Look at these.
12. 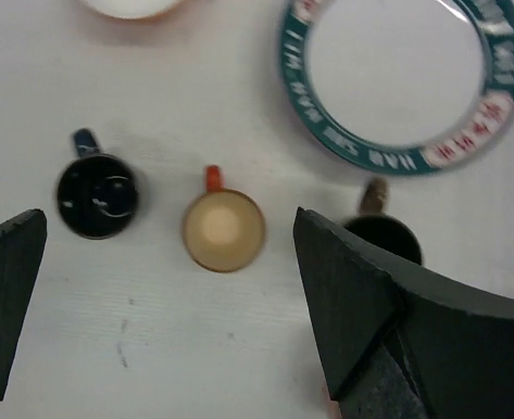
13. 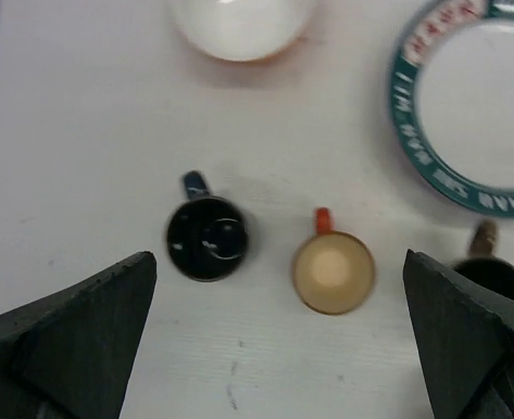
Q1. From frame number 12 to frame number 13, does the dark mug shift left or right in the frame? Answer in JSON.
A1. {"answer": "right"}

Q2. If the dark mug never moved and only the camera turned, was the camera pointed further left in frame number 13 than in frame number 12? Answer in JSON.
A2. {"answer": "yes"}

